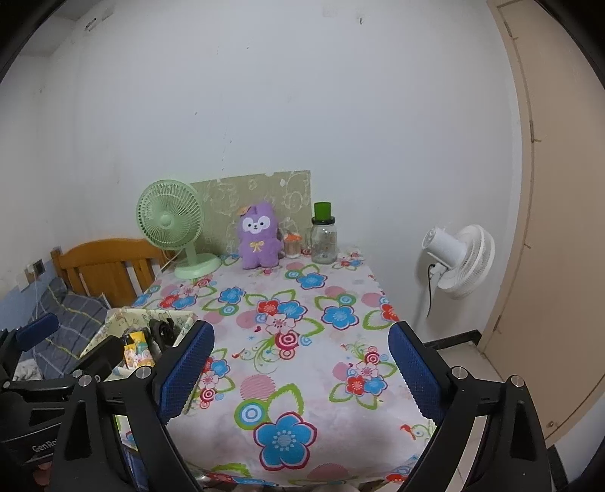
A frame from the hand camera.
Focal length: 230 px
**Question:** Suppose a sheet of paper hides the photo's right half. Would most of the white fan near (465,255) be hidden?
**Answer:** yes

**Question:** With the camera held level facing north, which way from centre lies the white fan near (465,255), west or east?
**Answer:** east

